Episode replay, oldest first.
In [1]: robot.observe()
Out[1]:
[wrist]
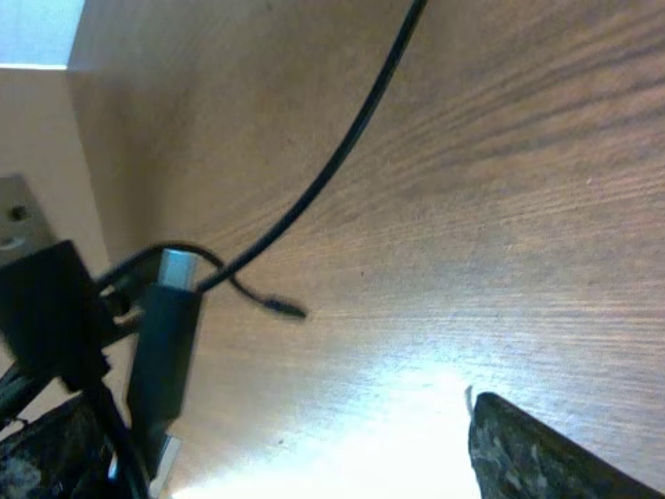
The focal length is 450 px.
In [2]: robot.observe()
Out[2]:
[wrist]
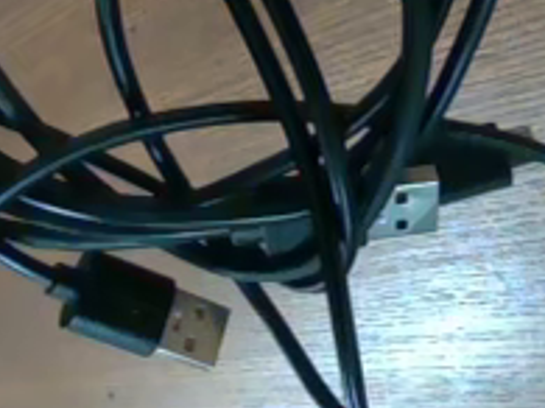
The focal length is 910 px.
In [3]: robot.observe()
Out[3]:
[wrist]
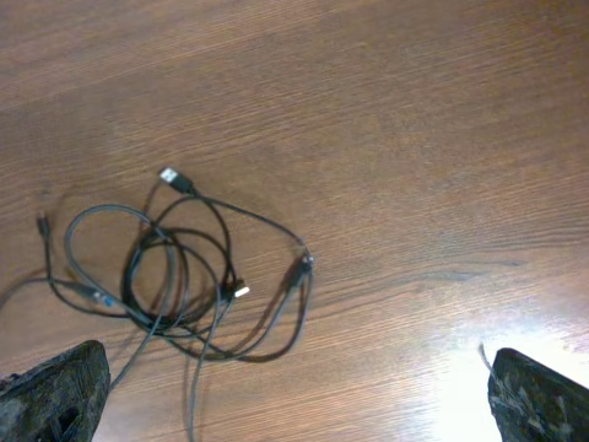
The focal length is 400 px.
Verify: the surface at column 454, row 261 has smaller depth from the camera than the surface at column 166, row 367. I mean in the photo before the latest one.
Yes.
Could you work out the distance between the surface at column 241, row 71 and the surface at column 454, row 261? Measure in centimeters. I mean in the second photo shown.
8.9 cm.
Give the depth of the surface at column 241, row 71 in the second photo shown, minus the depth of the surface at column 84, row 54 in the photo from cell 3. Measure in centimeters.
-10.3 cm.
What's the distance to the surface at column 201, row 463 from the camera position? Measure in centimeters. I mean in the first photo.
61.3 cm.
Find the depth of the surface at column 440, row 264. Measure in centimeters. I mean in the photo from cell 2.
26.1 cm.
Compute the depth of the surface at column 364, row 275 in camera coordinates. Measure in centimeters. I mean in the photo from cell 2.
28.8 cm.
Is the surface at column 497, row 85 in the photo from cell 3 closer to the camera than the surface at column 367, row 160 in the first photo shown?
No.
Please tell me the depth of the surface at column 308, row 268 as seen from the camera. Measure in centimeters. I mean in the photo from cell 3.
36.9 cm.
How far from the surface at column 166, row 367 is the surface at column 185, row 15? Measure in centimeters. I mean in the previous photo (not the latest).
17.7 cm.
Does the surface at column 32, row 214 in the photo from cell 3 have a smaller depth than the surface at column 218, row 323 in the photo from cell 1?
Yes.
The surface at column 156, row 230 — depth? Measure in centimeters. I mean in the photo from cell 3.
37.7 cm.
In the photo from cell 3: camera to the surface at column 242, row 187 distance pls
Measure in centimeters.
37.7 cm.
